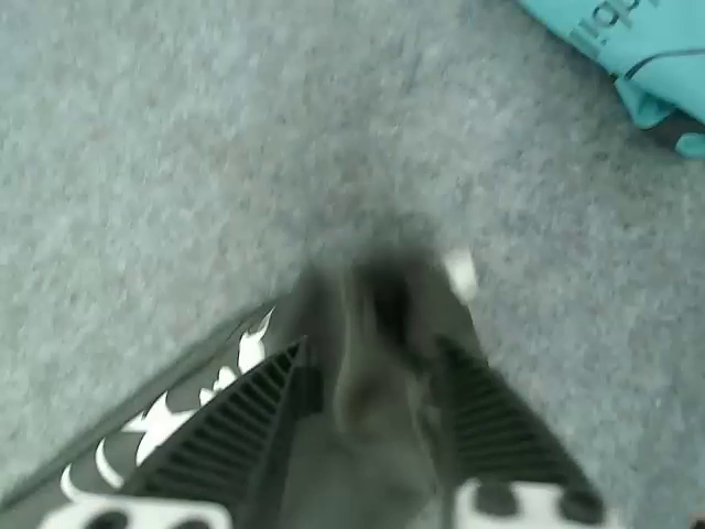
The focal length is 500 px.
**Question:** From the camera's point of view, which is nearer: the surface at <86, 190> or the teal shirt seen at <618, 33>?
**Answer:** teal shirt seen at <618, 33>

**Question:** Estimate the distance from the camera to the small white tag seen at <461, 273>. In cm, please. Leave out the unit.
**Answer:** 25.7

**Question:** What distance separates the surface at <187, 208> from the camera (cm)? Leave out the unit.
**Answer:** 27.9

